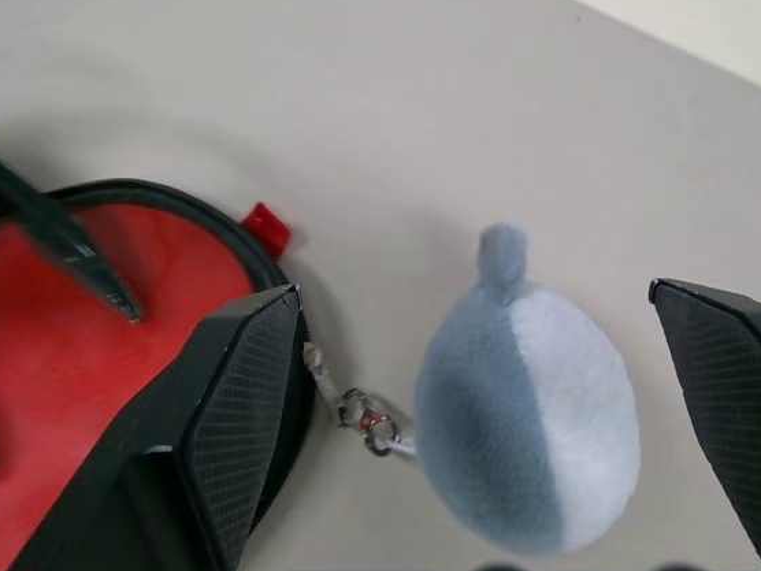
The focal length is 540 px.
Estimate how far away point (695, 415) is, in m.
0.09
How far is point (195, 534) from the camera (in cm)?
6.4
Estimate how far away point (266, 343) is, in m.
0.09
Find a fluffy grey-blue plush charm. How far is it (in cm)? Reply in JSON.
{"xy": [550, 422], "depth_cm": 14.0}
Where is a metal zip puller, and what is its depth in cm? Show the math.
Pixel: (352, 411)
Opposite edges: (337, 424), (365, 394)
Size in pixels = √((365 − 337)² + (424 − 394)²) = 41 px
True size ≈ 1.4 cm
Distance = focal length × true size / size in pixels = 540 × 1.4 / 41 = 18.4 cm
